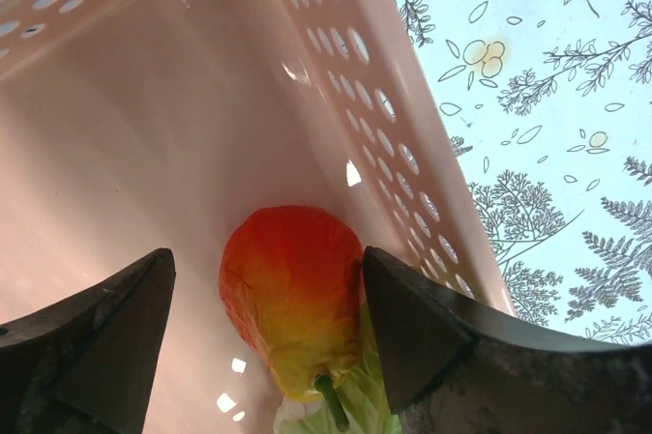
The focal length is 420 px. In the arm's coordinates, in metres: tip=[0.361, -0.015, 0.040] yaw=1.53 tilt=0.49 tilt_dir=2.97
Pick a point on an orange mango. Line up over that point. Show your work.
Orange mango: pixel (292, 254)
Going straight down, the gripper lands at: (267, 258)
Error right in the image ≈ 0.008 m
Error up in the image ≈ 0.002 m
Image right, in the arm's axes = (cos(yaw), sin(yaw)) = (cos(1.53), sin(1.53)) = (0.041, 0.999)
Image up, in the arm's axes = (-sin(yaw), cos(yaw)) = (-0.999, 0.041)
Move = error right × image right + error up × image up = 0.008 × (0.041, 0.999) + 0.002 × (-0.999, 0.041) = (-0.002, 0.008) m
New position = tip + move = (0.361, -0.015) + (-0.002, 0.008) = (0.359, -0.007) m
Length of the move = √((-0.002)² + 0.008²) = 0.008 m
Lined up to begin with (within 0.02 m)? 0.008 < 0.02, so yes
